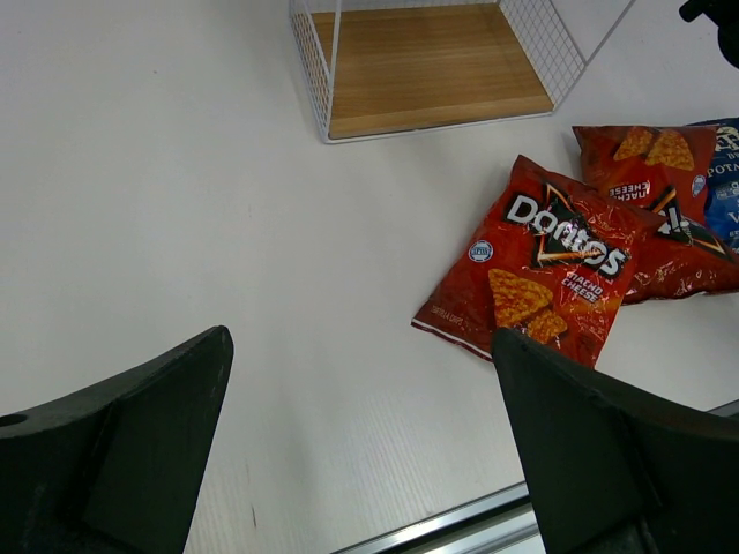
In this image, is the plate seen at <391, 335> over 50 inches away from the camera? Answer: not in the image
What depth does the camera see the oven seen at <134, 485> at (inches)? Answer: oven not found
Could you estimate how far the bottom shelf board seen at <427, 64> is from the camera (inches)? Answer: approximately 21.7 inches
